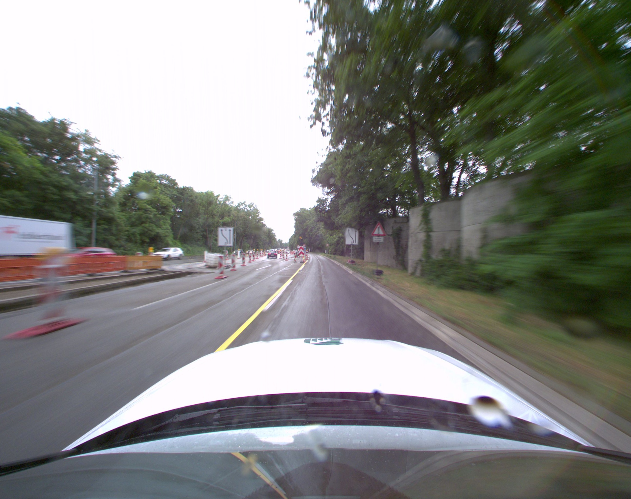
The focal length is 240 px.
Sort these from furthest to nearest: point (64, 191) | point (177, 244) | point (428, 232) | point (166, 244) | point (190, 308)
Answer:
point (177, 244)
point (166, 244)
point (64, 191)
point (428, 232)
point (190, 308)

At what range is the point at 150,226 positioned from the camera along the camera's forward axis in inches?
1325

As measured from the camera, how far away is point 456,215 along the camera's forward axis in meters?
11.4

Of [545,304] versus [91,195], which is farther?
[91,195]

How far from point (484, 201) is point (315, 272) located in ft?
33.4

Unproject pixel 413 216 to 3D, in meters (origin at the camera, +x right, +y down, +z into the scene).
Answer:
(5.39, -1.78, 13.57)

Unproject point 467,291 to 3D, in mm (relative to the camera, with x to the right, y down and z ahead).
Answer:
(4687, 1368, 7511)

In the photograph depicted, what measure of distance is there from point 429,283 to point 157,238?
40865 mm

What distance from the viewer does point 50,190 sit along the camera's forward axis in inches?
828

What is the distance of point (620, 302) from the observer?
355 centimetres

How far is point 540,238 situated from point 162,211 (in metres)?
46.9

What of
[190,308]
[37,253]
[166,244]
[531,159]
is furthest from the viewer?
[166,244]

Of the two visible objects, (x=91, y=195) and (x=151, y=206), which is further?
(x=151, y=206)

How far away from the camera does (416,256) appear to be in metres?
13.1

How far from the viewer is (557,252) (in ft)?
13.4

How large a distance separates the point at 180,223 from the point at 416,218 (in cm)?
5509

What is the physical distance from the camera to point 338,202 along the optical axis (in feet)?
115

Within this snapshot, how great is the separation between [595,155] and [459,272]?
5423mm

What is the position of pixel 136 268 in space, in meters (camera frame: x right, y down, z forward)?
(-12.46, 1.34, 16.07)

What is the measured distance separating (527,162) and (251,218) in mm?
74578

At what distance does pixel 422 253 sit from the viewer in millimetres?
12586

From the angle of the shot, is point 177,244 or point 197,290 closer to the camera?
point 197,290

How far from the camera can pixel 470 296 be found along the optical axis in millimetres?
6460
